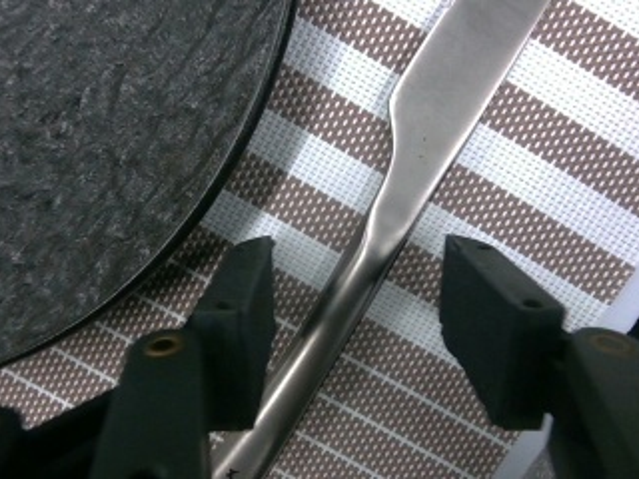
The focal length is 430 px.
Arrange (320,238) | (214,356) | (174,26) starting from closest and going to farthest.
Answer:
(214,356), (174,26), (320,238)

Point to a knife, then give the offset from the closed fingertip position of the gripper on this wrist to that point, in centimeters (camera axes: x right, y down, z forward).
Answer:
[380, 226], offset (0.5, -1.0, 0.1)

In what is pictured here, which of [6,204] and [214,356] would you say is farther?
[6,204]

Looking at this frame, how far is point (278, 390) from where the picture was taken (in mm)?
120

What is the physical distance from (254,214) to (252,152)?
18 millimetres

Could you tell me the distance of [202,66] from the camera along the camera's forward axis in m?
0.101

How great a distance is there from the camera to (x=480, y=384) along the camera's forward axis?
0.081 metres

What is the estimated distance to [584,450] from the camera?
60 millimetres

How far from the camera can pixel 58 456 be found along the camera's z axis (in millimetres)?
62

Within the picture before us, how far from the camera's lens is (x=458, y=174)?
0.120 metres

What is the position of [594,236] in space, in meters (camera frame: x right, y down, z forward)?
(0.076, -0.001, 0.118)

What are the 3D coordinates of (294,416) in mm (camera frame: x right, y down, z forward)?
(-6, 46, 111)

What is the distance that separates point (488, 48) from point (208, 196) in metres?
0.077

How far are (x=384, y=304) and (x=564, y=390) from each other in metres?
0.064

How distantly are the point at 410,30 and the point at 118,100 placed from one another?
7.7cm

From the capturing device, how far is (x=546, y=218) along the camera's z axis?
4.68 inches

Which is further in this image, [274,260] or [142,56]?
[274,260]

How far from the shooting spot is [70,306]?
4.24 inches
